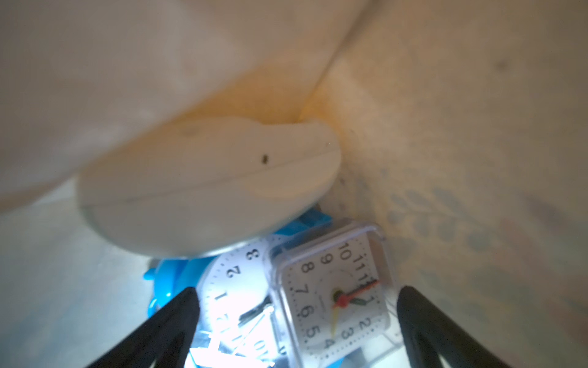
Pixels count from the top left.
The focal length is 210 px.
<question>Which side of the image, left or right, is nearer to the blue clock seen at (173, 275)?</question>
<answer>left</answer>
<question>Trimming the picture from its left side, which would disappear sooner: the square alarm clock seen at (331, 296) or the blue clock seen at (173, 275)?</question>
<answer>the blue clock</answer>
